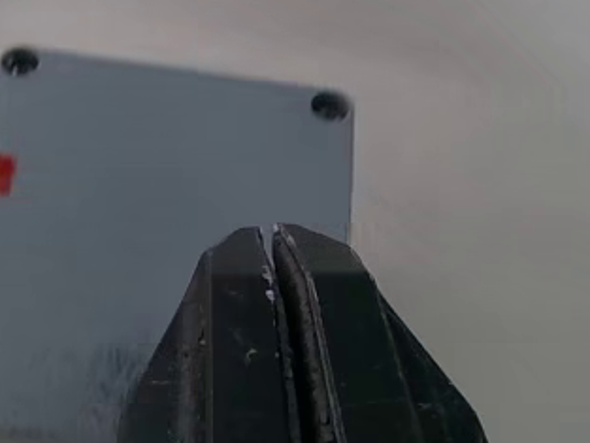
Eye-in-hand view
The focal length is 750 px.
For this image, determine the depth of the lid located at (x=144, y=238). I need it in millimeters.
The scene depth at the lid located at (x=144, y=238) is 125 millimeters.
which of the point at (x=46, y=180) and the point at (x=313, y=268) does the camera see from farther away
As for the point at (x=46, y=180) and the point at (x=313, y=268), the farther away is the point at (x=46, y=180).
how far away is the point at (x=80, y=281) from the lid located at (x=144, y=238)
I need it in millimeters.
Going straight from the lid located at (x=144, y=238) to the point at (x=80, y=281) covers 13 millimeters.
